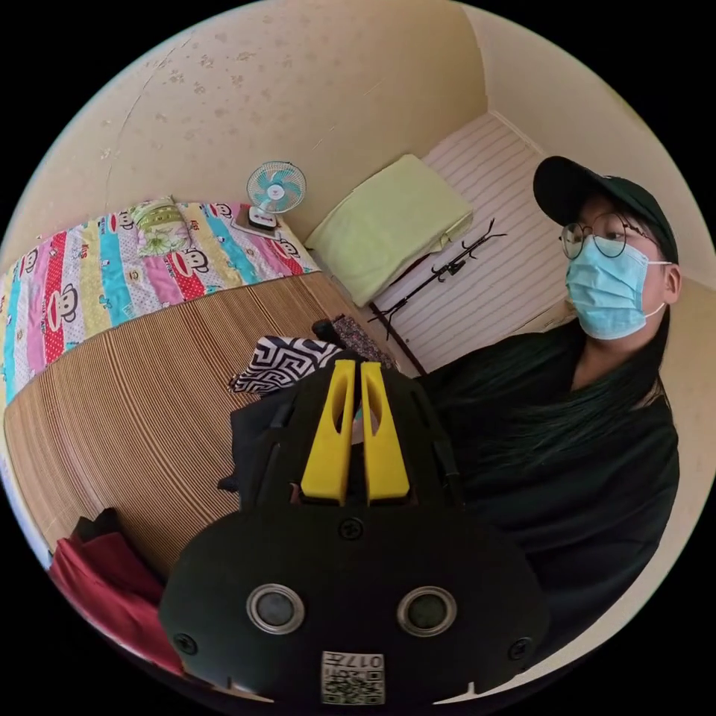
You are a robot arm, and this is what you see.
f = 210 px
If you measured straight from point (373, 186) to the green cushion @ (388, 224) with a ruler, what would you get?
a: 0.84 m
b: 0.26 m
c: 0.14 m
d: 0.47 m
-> d
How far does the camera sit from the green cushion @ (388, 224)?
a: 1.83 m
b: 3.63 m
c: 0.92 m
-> a
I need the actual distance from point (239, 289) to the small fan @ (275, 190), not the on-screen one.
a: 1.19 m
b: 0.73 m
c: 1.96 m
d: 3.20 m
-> b
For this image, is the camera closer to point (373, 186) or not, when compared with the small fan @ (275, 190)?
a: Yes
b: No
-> b
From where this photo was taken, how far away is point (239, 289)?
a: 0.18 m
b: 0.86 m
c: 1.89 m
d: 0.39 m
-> b
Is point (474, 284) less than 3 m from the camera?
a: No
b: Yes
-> b
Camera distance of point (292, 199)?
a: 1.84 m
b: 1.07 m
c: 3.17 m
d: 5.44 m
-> b
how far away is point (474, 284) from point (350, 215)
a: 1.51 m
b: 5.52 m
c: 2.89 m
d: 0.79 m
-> a
